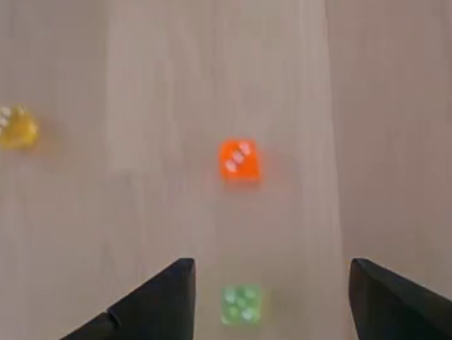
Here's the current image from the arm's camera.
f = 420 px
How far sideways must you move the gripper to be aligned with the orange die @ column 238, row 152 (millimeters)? The sideways correction needed to align the end effector with the orange die @ column 238, row 152 is 11 millimeters left.
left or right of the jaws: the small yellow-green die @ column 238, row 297 The lateral correction needed for the small yellow-green die @ column 238, row 297 is to the left.
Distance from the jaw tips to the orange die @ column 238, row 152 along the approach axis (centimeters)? Counting only the direction the gripper points, the orange die @ column 238, row 152 is ahead of the jaw tips by 5.8 centimeters.
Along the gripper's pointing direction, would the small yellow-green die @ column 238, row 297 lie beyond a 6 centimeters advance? No
